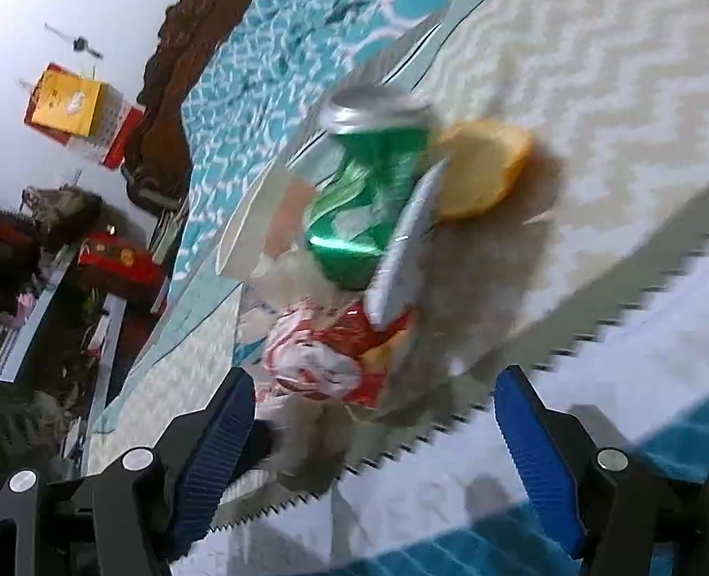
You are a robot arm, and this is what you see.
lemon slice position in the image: (485, 167)
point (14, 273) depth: 147.4 centimetres
